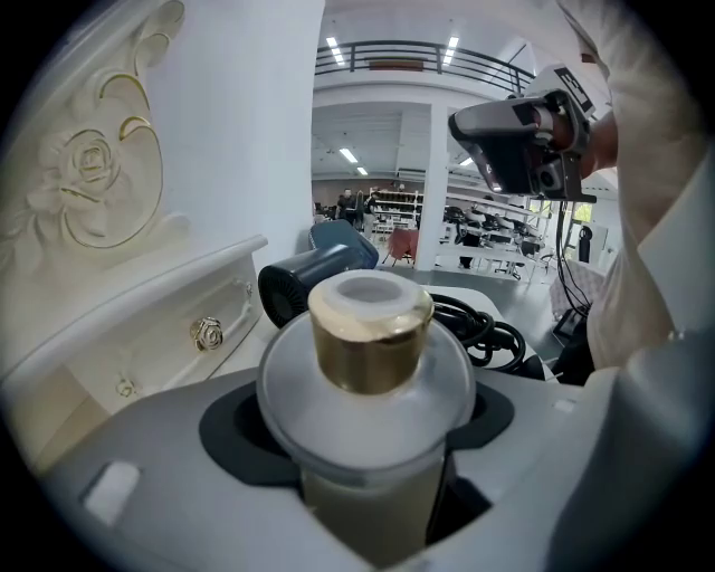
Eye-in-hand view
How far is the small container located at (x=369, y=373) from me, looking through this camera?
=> Roughly 6.9cm from the viewpoint.
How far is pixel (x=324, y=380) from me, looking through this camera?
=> Roughly 7.4cm from the viewpoint.
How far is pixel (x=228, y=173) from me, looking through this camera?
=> Roughly 23.2cm from the viewpoint.
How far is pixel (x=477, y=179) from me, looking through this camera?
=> Roughly 336.8cm from the viewpoint.
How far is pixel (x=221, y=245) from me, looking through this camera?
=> Roughly 25.3cm from the viewpoint.
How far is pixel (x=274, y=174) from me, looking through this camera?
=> Roughly 36.8cm from the viewpoint.
